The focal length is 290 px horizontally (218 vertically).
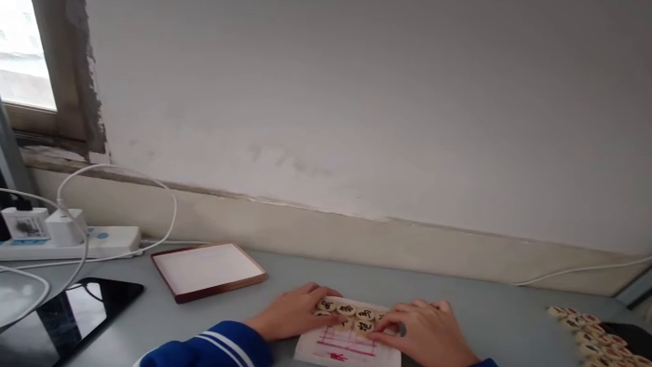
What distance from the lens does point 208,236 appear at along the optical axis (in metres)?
0.493

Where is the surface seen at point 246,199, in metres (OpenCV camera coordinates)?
(-0.127, 0.037, 0.478)

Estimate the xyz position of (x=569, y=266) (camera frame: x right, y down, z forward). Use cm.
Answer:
(48.3, 21.6, 53.4)

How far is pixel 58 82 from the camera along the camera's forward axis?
1.421ft

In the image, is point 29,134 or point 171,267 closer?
point 171,267

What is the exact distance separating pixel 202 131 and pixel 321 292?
1.122ft

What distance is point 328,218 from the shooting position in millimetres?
494

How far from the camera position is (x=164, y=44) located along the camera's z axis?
438 millimetres

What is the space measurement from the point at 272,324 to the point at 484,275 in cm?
45.6

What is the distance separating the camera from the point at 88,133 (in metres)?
0.452

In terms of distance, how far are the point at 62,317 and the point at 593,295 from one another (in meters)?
1.114

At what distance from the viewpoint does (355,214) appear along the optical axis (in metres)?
0.492

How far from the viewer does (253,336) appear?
10.08 inches

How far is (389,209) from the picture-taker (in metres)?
0.490

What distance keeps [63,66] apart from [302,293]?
0.484m

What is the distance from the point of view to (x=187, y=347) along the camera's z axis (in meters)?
0.228

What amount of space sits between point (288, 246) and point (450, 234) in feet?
0.964

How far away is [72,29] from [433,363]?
63.5 cm

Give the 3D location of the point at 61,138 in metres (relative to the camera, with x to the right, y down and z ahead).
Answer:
(-0.382, -0.080, 0.461)
